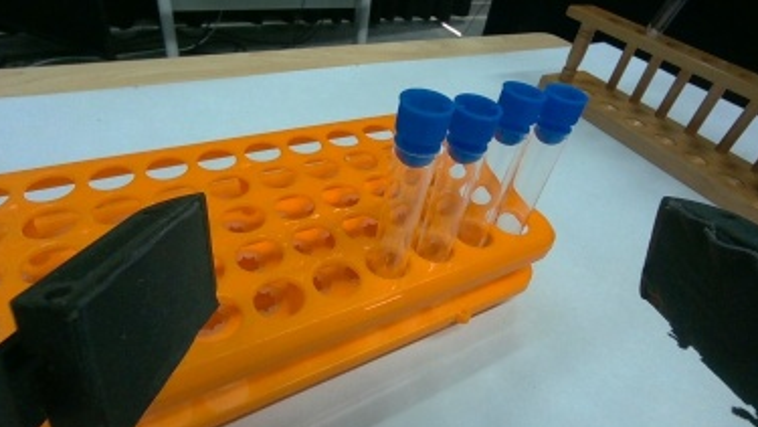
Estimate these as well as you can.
Quick question, how long is the blue cap at <425, 108>? (in meters) 0.023 m
the blue cap at <425, 108>, width
(in meters) 0.014 m
Depth reading at the blue cap at <425, 108>? (in meters) 0.130 m
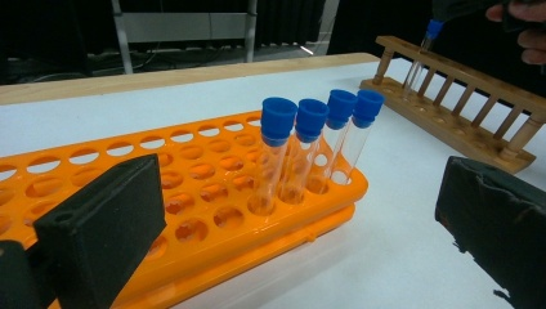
Depth reading at the blue cap at <280, 108>? (in meters) 0.131 m
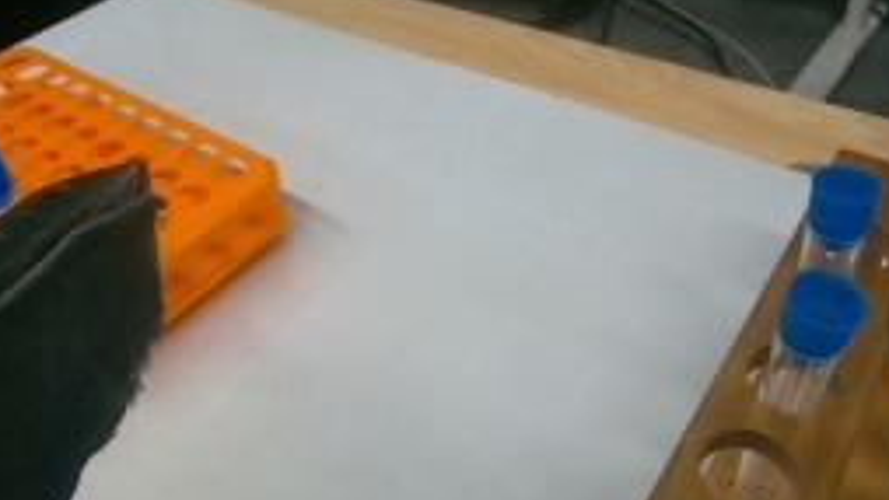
Depth reading at the orange rack at <68, 124>? (in meters) 0.404 m
